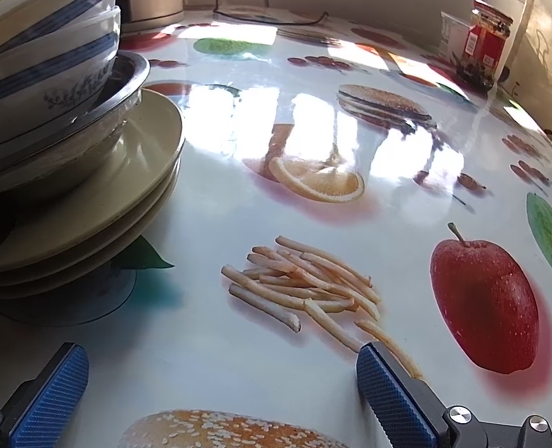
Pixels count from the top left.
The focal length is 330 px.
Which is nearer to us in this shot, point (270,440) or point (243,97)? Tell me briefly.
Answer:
Of point (270,440) and point (243,97), the lower depth value goes to point (270,440).
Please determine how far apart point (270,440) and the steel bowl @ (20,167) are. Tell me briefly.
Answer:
The distance of point (270,440) from the steel bowl @ (20,167) is about 12.3 cm.
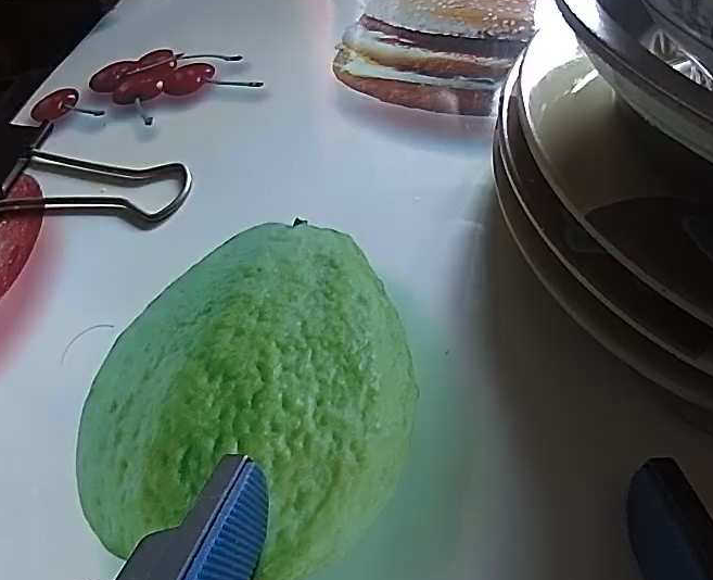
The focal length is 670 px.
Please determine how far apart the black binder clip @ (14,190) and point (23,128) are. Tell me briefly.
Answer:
The distance of the black binder clip @ (14,190) from point (23,128) is about 3.0 cm.
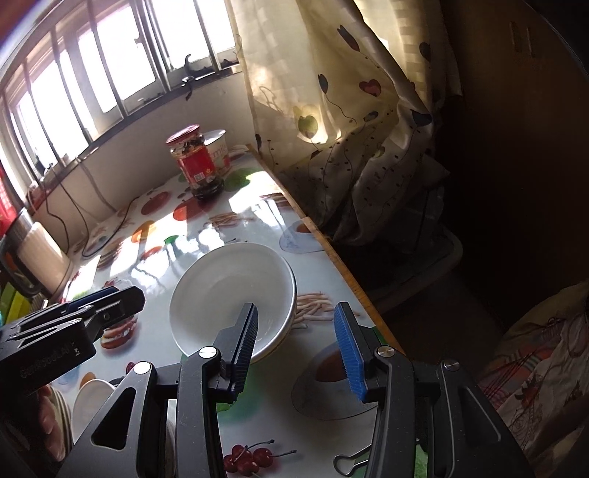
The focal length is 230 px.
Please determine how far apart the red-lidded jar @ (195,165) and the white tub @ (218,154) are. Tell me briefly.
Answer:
The distance of the red-lidded jar @ (195,165) from the white tub @ (218,154) is about 9.1 cm.
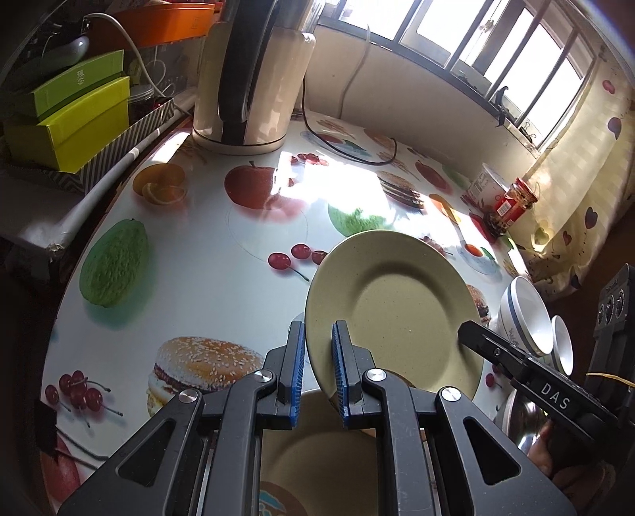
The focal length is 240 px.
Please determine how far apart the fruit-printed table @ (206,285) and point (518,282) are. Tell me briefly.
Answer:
The distance of the fruit-printed table @ (206,285) from point (518,282) is about 35.2 cm.
